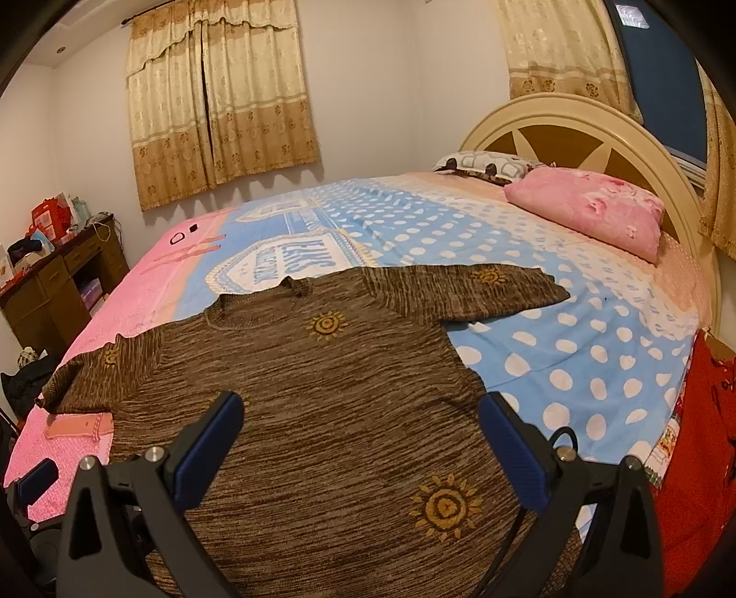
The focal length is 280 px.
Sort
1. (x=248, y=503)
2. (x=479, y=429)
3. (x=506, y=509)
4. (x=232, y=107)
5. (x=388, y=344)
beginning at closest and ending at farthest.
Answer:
(x=506, y=509) → (x=248, y=503) → (x=479, y=429) → (x=388, y=344) → (x=232, y=107)

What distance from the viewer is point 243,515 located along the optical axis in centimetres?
16.6

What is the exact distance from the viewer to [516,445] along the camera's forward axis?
0.071m

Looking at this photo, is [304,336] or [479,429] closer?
[479,429]

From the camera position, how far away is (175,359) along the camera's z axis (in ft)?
1.068

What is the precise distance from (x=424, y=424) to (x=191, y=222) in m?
1.328

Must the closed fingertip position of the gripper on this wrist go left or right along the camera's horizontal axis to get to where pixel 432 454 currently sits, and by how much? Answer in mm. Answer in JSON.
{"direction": "right", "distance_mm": 57}

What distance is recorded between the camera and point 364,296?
0.393 metres

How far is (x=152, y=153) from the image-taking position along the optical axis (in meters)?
1.424

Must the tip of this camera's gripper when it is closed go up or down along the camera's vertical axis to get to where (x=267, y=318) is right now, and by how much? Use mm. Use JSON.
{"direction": "up", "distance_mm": 31}

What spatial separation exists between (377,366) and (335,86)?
2.290 m

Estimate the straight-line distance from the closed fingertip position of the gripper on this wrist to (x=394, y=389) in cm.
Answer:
13.4

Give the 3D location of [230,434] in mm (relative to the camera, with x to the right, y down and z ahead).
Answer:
(-48, 44, 90)

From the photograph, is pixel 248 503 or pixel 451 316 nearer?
pixel 248 503

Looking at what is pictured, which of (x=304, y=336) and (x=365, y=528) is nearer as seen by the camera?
(x=365, y=528)

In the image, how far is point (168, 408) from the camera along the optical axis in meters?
0.252

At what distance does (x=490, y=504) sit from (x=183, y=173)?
235.6 cm

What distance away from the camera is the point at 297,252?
0.579 m

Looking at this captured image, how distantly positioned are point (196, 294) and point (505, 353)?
20.68 inches

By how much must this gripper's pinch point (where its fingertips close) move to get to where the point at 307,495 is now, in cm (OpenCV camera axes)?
(-4.2, 10.3, 5.5)

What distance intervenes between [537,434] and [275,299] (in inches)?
16.07

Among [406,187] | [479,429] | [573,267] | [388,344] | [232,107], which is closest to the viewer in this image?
[479,429]

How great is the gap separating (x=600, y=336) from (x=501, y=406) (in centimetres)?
33.3

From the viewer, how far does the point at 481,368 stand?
0.895ft

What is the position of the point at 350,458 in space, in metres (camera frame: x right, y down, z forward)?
(-0.007, 0.116, 0.207)

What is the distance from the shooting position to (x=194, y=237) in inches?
34.11

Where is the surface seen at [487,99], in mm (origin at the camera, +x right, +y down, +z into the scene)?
(785, -1324, 1225)
